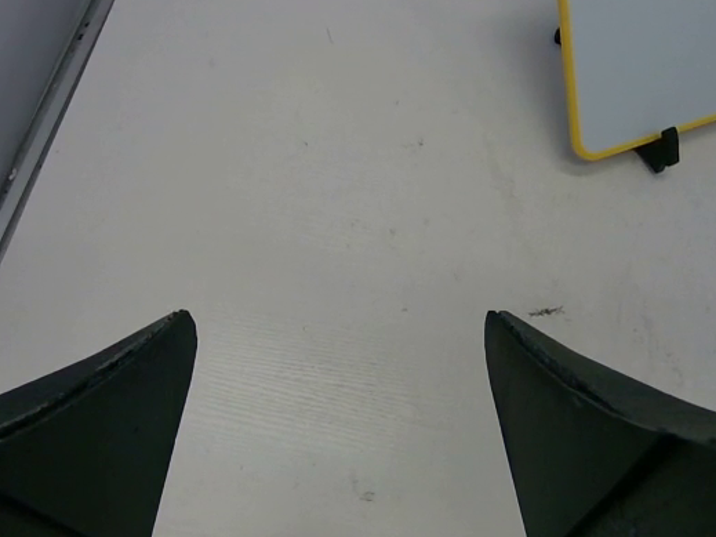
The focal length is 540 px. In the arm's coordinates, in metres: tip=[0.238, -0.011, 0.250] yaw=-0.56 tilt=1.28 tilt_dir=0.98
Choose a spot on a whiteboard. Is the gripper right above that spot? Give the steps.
Whiteboard: at (683, 14)
Where the gripper would land: (316, 420)
Gap right in the image: about 0.275 m
Gap up in the image: about 0.307 m
Image right, in the arm's axes = (cos(yaw), sin(yaw)) = (cos(-0.56), sin(-0.56)) = (0.847, -0.531)
Image up, in the arm's axes = (-sin(yaw), cos(yaw)) = (0.531, 0.847)
Move = gap right * image right + gap up * image up = 0.275 * (0.847, -0.531) + 0.307 * (0.531, 0.847) = (0.396, 0.114) m
New position = tip + move = (0.238, -0.011) + (0.396, 0.114) = (0.634, 0.103) m
Distance to move = sqrt(0.396^2 + 0.114^2) = 0.412 m
Lined up (within 0.02 m)? 0.412 >= 0.02, so no
